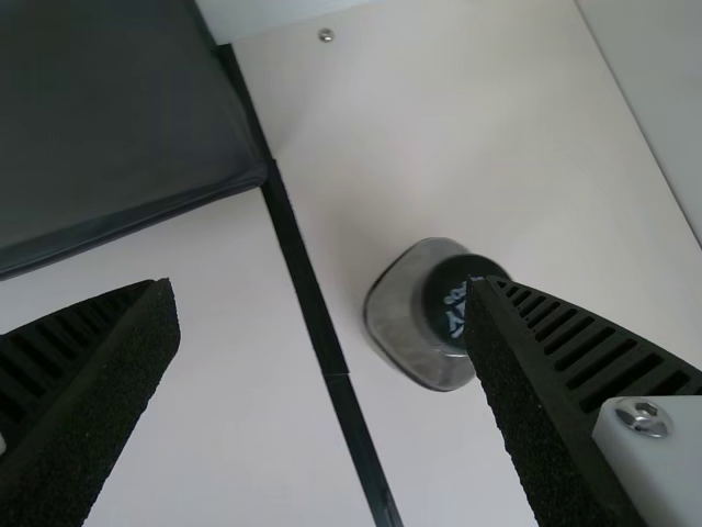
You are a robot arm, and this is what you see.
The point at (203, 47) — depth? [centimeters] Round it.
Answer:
19 cm.
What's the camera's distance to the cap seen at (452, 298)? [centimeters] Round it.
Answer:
16 cm.
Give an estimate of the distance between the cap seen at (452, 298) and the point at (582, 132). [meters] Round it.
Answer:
0.28 m.
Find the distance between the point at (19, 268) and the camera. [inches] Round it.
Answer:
12 in.
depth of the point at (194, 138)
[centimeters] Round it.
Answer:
25 cm.
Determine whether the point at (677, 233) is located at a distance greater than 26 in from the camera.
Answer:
No.
